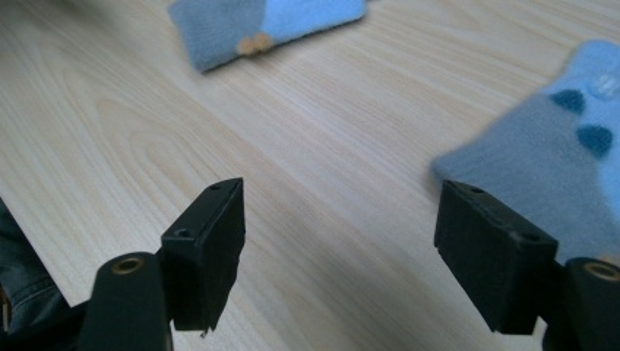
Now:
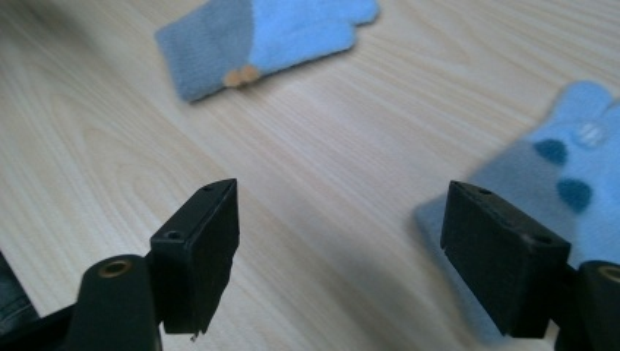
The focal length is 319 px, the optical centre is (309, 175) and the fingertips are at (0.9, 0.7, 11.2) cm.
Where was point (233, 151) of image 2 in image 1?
[246, 116]
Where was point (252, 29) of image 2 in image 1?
[264, 2]
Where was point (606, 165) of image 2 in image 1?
out of view
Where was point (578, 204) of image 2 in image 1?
[600, 147]
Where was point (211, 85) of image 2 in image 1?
[224, 53]
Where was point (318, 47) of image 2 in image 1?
[329, 17]
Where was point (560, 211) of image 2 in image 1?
[581, 156]
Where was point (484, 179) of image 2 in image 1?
[502, 130]
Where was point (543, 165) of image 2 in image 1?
[561, 114]
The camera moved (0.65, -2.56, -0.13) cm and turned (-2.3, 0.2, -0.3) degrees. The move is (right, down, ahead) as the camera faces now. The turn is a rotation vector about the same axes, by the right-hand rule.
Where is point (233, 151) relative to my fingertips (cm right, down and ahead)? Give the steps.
In image 1: (246, 116)
Lens distortion: small
Without the rotation = (246, 116) rotated by (2.3, -0.2, 0.3) degrees = (245, 102)
Parallax in y = 102 − 151 = -49 px
Pixels from centre = 102 − 175 = -73 px
Depth = (focal length × move down − pixels from centre × move ahead) ÷ parallax = (319 × (-2.56) − (-73) × (-0.13)) ÷ (-49) = (-816.64 − 9.49) ÷ (-49) = -826.13 ÷ (-49) = 16.9 cm
Right of the camera = (x − centre x) × depth ÷ focal length = (233 − 309) × 16.9 ÷ 319 = -4.0 cm
Down from the camera = (y − centre y) × depth ÷ focal length = (151 − 175) × 16.9 ÷ 319 = -1.3 cm
From the fingertips = (right, down, depth) − fingertips = (-4.0, -1.3, 16.9) − (0.9, 0.7, 11.2) = (-4.9, -2.0, 5.7) cm
Between the fingers? no
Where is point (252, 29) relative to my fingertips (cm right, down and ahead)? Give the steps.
In image 1: (264, 2)
Lens distortion: small
Without the rotation = (264, 2) rotated by (2.3, -0.2, 0.3) degrees = (263, -15)
Parallax in y = -15 − 29 = -44 px
Pixels from centre = -15 − 175 = -190 px
Depth = (focal length × move down − pixels from centre × move ahead) ÷ parallax = (319 × (-2.56) − (-190) × (-0.13)) ÷ (-44) = (-816.64 − 24.7) ÷ (-44) = -841.34 ÷ (-44) = 19.1 cm
Right of the camera = (x − centre x) × depth ÷ focal length = (252 − 309) × 19.1 ÷ 319 = -3.4 cm
Down from the camera = (y − centre y) × depth ÷ focal length = (29 − 175) × 19.1 ÷ 319 = -8.7 cm
From the fingertips = (right, down, depth) − fingertips = (-3.4, -8.7, 19.1) − (0.9, 0.7, 11.2) = (-4.3, -9.4, 7.9) cm
Between the fingers? no
